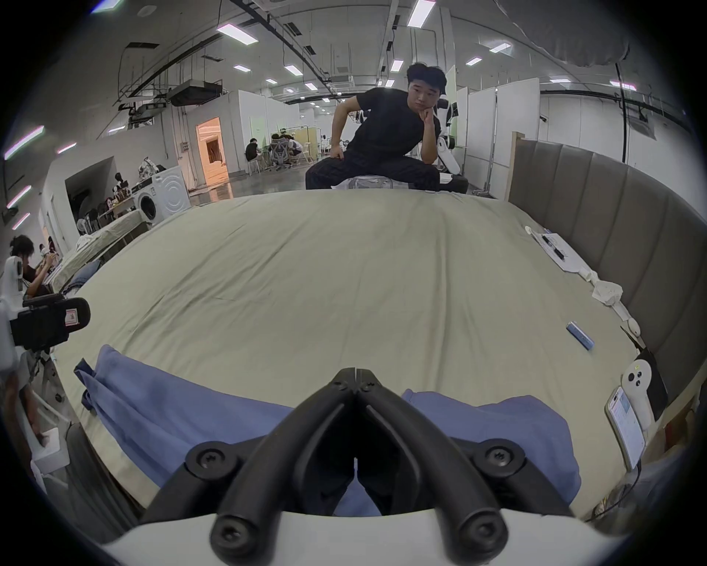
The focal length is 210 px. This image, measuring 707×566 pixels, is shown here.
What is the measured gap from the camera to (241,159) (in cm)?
525.1

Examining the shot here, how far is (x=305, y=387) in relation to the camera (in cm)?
20.3

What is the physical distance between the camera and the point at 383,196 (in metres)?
0.795

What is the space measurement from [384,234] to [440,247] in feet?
0.447

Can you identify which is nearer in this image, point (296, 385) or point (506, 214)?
point (296, 385)

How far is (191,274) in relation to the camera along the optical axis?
1.257 ft

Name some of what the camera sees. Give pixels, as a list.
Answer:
- blue cotton short-sleeved shirt [161,406]

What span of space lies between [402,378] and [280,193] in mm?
1002

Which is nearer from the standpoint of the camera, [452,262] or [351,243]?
[452,262]

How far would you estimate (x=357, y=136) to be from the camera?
3.838ft

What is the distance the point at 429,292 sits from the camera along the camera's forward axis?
0.320 meters

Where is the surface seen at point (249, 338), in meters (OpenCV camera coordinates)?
(-0.140, 0.073, 0.254)

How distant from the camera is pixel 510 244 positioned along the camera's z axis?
0.449 meters

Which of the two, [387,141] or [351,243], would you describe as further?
[387,141]

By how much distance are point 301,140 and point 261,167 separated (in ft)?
5.018

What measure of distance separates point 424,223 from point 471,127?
3.827 metres

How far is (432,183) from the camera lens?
1099 mm

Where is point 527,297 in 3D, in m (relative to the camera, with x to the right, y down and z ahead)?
(0.313, 0.025, 0.292)
